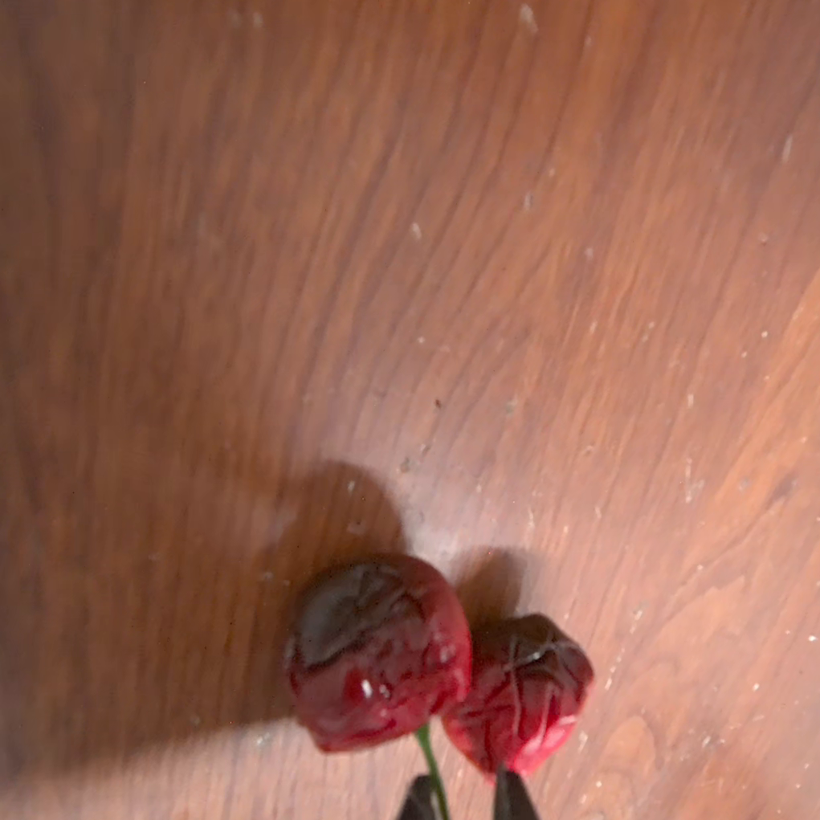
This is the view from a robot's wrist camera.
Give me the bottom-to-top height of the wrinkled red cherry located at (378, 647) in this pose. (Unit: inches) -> 0.8 inches
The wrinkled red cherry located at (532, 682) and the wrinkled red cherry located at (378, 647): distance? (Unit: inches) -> 1.3 inches
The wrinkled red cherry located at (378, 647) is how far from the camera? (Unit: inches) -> 3.3 inches
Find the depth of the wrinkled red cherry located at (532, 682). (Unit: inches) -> 3.9 inches
